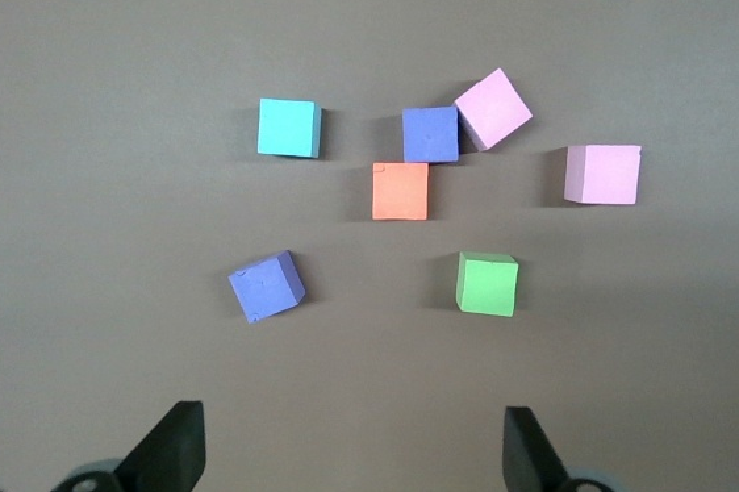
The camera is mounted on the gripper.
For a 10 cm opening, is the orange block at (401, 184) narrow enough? Yes.
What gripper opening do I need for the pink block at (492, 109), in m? 0.065 m.
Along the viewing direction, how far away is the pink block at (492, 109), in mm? 547 mm.
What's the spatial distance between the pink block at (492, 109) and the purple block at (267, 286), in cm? 31.6 cm.
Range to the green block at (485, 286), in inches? 22.5 in.
